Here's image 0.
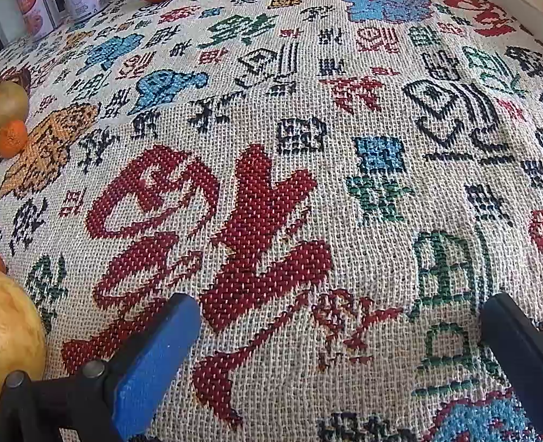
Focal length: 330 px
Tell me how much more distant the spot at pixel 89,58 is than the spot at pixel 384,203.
14.2 cm
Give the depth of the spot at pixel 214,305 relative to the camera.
11.9 cm
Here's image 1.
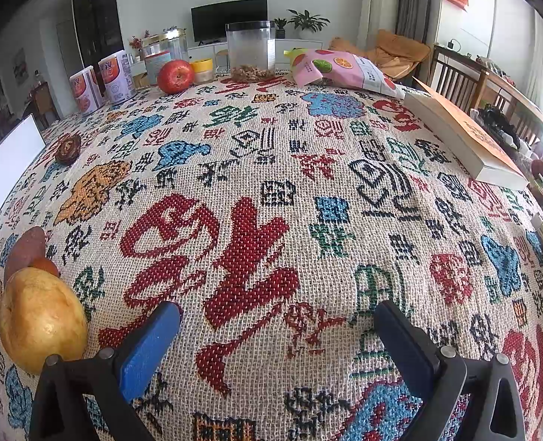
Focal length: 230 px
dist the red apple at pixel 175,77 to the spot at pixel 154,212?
29.6 cm
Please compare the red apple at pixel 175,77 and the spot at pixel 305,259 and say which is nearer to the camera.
the spot at pixel 305,259
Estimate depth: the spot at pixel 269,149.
19.8 cm
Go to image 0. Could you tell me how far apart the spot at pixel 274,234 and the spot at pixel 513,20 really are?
31.3 cm
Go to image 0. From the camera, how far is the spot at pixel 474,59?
17.3 cm
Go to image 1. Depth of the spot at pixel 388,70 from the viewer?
119.8 cm
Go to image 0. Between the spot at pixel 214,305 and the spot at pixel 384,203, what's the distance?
7.8 cm
